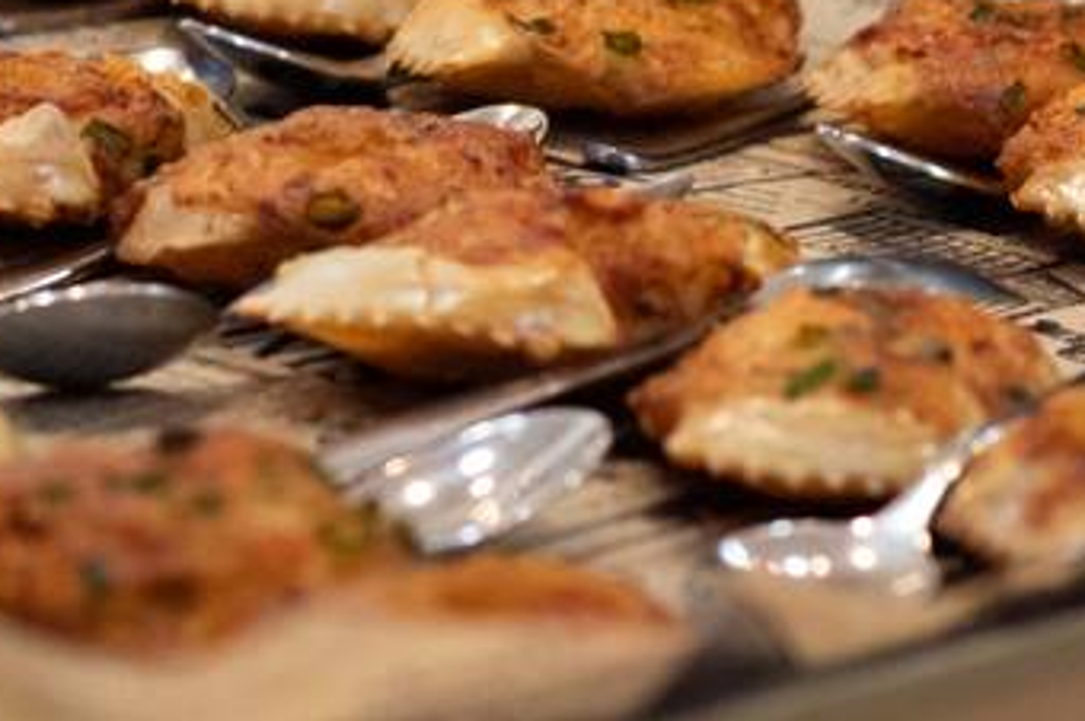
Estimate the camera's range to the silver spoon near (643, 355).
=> ~92.1cm
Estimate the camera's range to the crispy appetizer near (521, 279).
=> ~92.0cm
